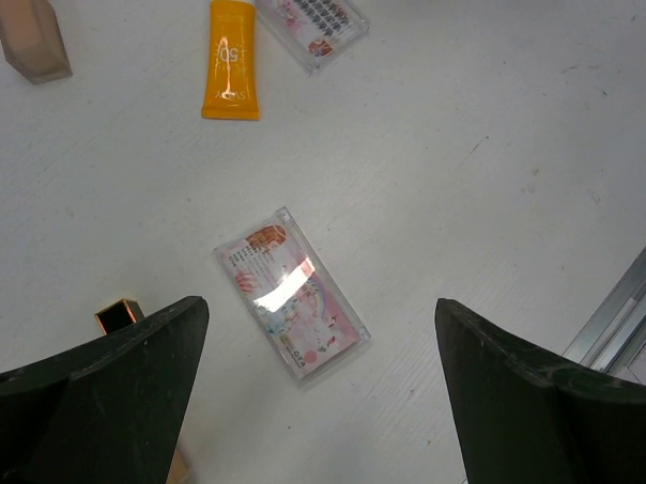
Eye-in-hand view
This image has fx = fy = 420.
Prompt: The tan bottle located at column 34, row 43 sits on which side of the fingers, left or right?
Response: left

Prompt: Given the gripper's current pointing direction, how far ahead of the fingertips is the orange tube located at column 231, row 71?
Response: 24.0 centimetres

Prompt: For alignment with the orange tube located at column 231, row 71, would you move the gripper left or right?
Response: left

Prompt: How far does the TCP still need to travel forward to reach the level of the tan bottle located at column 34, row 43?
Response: 23.6 centimetres

